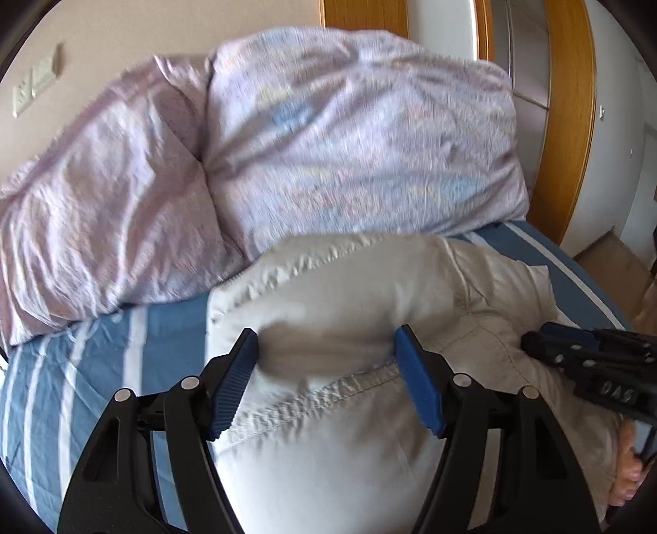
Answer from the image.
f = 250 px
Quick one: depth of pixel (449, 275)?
14.0 cm
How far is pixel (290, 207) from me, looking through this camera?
29.0 cm
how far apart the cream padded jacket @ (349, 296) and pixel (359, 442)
7.1 cm
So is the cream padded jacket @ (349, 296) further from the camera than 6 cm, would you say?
yes
